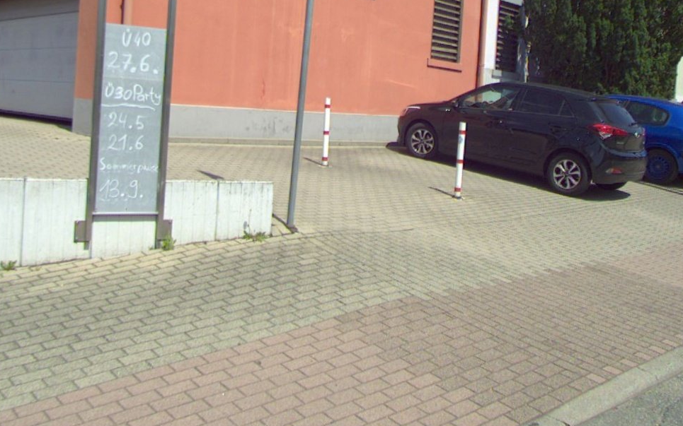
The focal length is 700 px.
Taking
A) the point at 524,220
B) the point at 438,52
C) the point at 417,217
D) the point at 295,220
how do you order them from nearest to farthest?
the point at 295,220
the point at 417,217
the point at 524,220
the point at 438,52

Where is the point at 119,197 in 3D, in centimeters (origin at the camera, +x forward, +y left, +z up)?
(533, 171, 11)

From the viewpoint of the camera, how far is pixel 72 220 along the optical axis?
5.25m

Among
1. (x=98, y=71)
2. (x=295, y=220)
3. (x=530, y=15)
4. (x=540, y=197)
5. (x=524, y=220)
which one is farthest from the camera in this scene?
(x=530, y=15)

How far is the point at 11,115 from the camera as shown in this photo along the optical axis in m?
11.9

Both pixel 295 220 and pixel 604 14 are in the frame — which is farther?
pixel 604 14

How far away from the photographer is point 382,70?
42.1 feet

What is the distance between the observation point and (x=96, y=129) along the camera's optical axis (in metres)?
5.05

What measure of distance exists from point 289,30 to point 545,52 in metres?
6.97

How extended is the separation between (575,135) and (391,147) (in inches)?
133

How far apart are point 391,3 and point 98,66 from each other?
8558mm

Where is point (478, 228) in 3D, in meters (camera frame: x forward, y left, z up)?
(7.37, -1.40, -0.14)

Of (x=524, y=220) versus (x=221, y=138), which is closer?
(x=524, y=220)

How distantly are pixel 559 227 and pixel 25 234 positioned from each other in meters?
5.51

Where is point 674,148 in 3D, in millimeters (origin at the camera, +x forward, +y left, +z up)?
(12373, -5695, 1086)

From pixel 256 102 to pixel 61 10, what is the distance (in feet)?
10.6

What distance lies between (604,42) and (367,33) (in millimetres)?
5428

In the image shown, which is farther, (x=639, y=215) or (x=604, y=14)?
(x=604, y=14)

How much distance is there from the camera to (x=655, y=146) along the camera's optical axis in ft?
41.8

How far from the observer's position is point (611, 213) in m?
9.22

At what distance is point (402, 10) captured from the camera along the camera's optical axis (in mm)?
13035

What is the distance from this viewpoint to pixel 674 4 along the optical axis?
14.7 m

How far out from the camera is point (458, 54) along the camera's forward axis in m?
14.6
